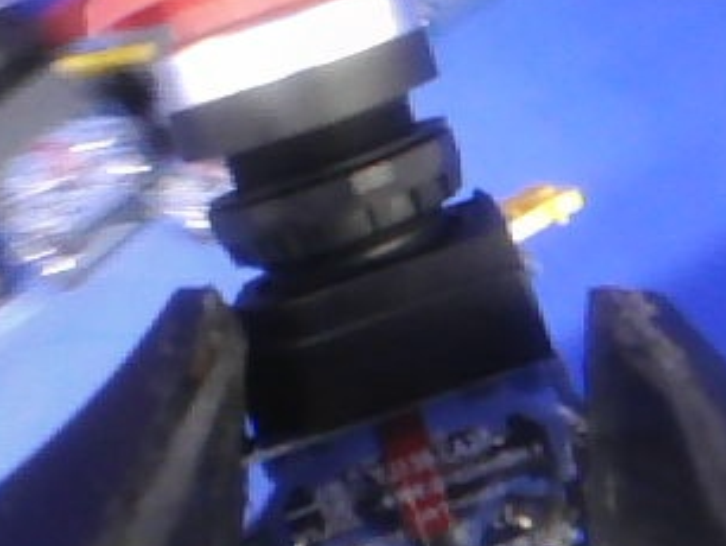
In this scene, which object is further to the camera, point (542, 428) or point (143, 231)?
point (143, 231)

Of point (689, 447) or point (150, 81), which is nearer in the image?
point (689, 447)

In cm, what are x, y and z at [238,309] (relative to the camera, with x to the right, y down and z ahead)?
(-1.2, 0.3, 11.7)

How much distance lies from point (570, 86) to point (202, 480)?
0.264 m

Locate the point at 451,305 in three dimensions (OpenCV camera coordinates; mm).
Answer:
(8, 3, 111)

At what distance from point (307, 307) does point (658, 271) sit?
245 mm

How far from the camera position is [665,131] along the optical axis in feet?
1.112

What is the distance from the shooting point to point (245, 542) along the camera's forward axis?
12.1 centimetres

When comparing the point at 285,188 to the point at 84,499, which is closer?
the point at 84,499

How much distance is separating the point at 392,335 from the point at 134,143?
193 millimetres

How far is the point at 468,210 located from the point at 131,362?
3.7cm

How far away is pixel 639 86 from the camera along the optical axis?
1.112 feet

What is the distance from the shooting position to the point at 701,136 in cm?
33.8

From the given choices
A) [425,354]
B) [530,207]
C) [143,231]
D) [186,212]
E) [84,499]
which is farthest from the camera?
[143,231]

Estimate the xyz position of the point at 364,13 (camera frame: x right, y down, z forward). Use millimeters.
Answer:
(0, -24, 107)

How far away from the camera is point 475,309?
0.112 metres

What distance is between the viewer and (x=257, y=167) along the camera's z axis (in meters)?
0.114

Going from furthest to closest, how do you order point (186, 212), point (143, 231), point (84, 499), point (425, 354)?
point (143, 231) → point (186, 212) → point (425, 354) → point (84, 499)

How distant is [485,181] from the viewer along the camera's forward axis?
341mm

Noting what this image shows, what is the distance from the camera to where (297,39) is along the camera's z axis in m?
0.105

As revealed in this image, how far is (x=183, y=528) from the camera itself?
3.56 inches

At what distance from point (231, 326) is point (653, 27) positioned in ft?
0.849

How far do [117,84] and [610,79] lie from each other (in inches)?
5.64
